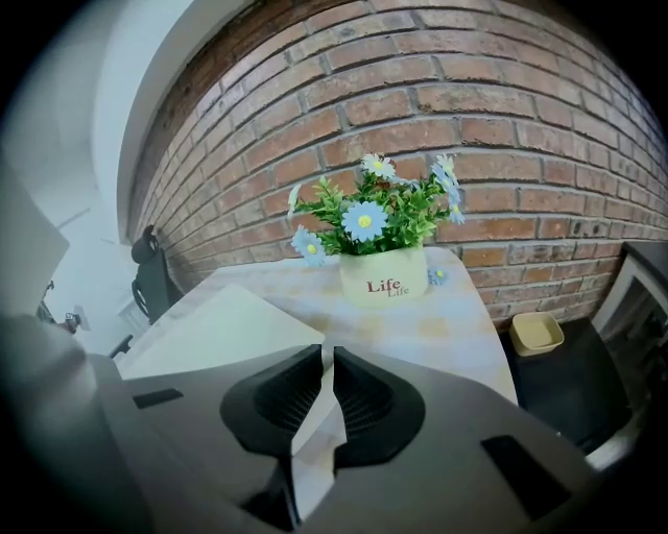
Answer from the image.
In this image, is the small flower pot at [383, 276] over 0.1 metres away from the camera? Yep.
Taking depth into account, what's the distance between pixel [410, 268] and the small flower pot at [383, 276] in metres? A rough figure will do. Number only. 0.03
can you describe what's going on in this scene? a gripper with black fingers is pointed at a table covered with a pale checked cloth, where a pot of blue and white daisy-like flowers stands. behind it is a brick wall, with a dark chair off to the left. on the right, a small yellowish container sits on a black surface.
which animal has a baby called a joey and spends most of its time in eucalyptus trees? that's the koala.
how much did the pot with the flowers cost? i can't tell the price of the pot from a photo.
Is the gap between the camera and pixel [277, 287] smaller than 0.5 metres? Yep.
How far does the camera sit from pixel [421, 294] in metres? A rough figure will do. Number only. 0.19
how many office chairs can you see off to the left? just one
